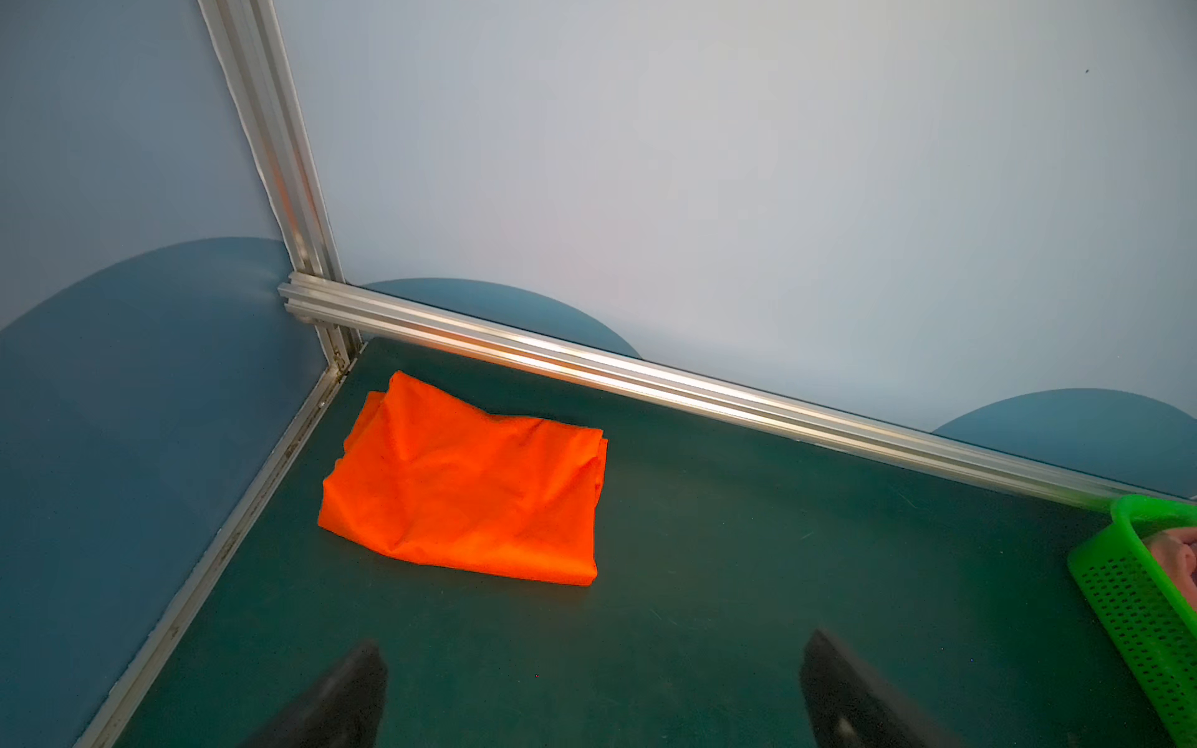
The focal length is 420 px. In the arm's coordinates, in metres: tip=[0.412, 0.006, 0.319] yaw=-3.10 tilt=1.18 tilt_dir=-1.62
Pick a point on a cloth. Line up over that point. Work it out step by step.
Cloth: at (455, 487)
Where the gripper would land: (497, 739)
Gap right in the picture ≈ -0.067 m
Gap up in the picture ≈ 0.183 m
Picture right, in the arm's axes = (cos(yaw), sin(yaw)) = (cos(-3.10), sin(-3.10)) = (-0.999, -0.042)
Picture up, in the arm's axes = (-sin(yaw), cos(yaw)) = (0.042, -0.999)
Move = gap right * picture right + gap up * picture up = -0.067 * (-0.999, -0.042) + 0.183 * (0.042, -0.999) = (0.075, -0.180) m
New position = tip + move = (0.412, 0.006) + (0.075, -0.180) = (0.487, -0.174) m
Length of the move = sqrt(0.075^2 + (-0.180)^2) = 0.195 m
Lined up before the move (within 0.02 m)? 0.195 >= 0.02, so no
